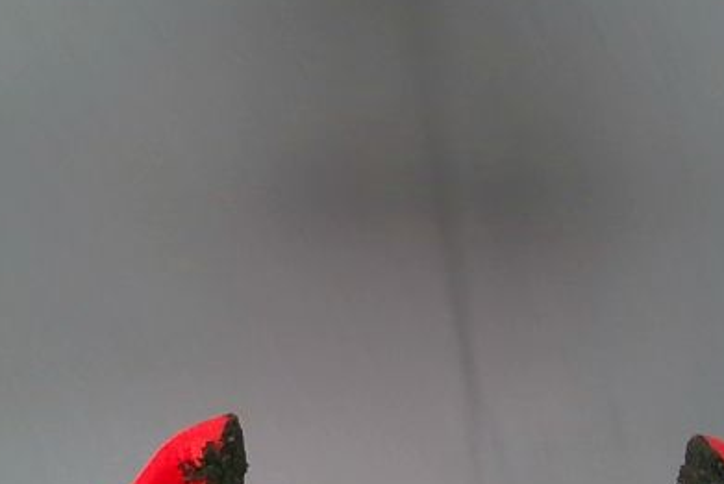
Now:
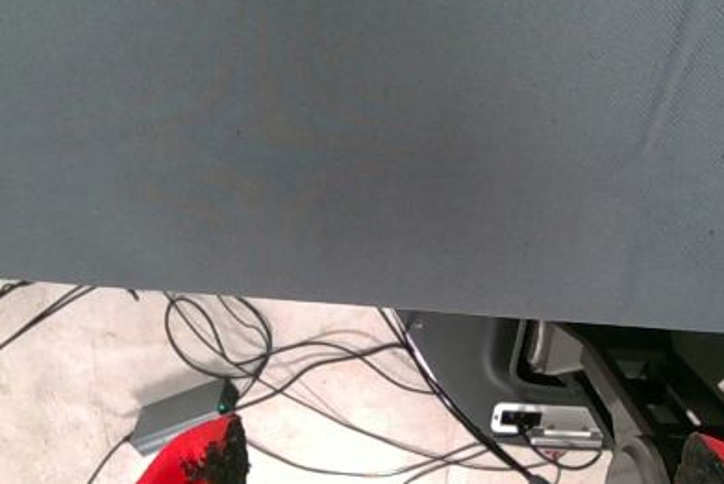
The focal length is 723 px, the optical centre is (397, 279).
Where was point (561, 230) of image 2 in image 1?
out of view
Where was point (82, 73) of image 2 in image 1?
out of view
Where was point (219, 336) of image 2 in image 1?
hidden
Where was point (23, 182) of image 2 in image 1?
out of view
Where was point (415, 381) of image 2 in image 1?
hidden
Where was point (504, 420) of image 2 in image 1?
hidden
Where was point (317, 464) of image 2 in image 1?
out of view
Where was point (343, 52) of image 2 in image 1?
hidden
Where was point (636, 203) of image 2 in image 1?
out of view
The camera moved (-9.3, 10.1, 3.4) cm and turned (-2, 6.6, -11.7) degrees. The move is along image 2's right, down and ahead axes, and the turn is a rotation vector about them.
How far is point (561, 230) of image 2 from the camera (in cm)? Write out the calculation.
In image 1: out of view, so can't triangulate
Estimated depth ≈ 24.2 cm
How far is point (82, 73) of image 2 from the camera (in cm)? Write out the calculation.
In image 1: out of view, so can't triangulate
Estimated depth ≈ 21.2 cm
